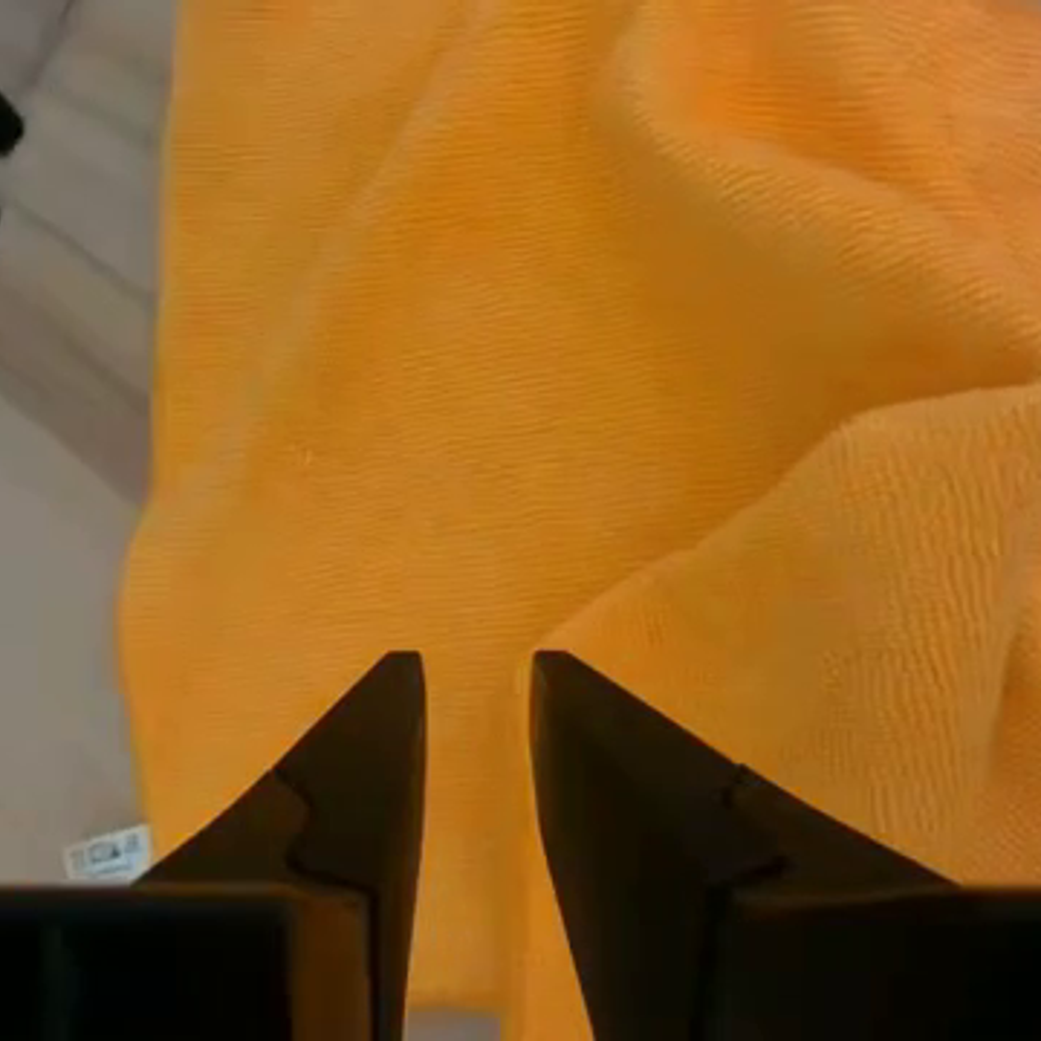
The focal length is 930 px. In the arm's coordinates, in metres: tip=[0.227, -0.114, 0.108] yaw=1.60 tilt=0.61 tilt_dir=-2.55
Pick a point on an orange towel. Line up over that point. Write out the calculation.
Orange towel: pixel (744, 351)
Spot straight below the gripper: (618, 678)
Error right in the image ≈ 0.031 m
Error up in the image ≈ 0.072 m
Image right, in the arm's axes = (cos(yaw), sin(yaw)) = (cos(1.60), sin(1.60)) = (-0.029, 1.000)
Image up, in the arm's axes = (-sin(yaw), cos(yaw)) = (-1.000, -0.029)
Move = error right × image right + error up × image up = 0.031 × (-0.029, 1.000) + 0.072 × (-1.000, -0.029) = (-0.073, 0.029) m
Goal = tip + move = (0.227, -0.114) + (-0.073, 0.029) = (0.154, -0.085) m
Length of the move = √((-0.073)² + 0.029²) = 0.079 m
Lined up to begin with (within 0.02 m)? 0.079 ≥ 0.02, so no
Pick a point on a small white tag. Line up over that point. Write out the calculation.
Small white tag: pixel (108, 857)
Spot straight below the gripper: (618, 678)
Error right in the image ≈ -0.140 m
Error up in the image ≈ -0.051 m
Image right, in the arm's axes = (cos(yaw), sin(yaw)) = (cos(1.60), sin(1.60)) = (-0.029, 1.000)
Image up, in the arm's axes = (-sin(yaw), cos(yaw)) = (-1.000, -0.029)
Move = error right × image right + error up × image up = -0.140 × (-0.029, 1.000) + (-0.051) × (-1.000, -0.029) = (0.055, -0.139) m
Goal = tip + move = (0.227, -0.114) + (0.055, -0.139) = (0.282, -0.253) m
Length of the move = √(0.055² + (-0.139)²) = 0.149 m
Lined up to begin with (within 0.02 m)? 0.149 ≥ 0.02, so no
